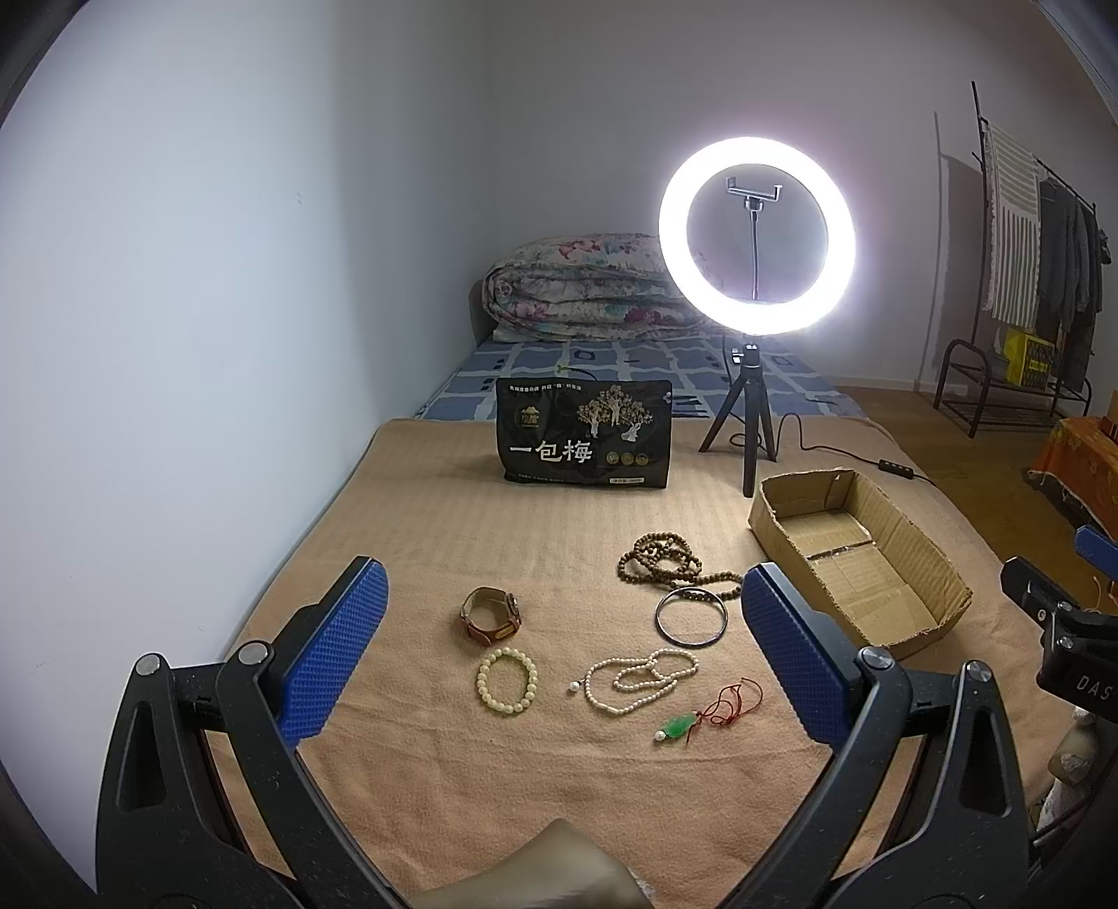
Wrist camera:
| camera depth of the black bag (cm) | 57.4 |
| further back: the green pendant or the brown watch | brown watch |
| the black bag span across (cm) | 14.1 |
| physical length of the black bag (cm) | 23.5 |
| depth of the bed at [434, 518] (cm) | 53.3 |
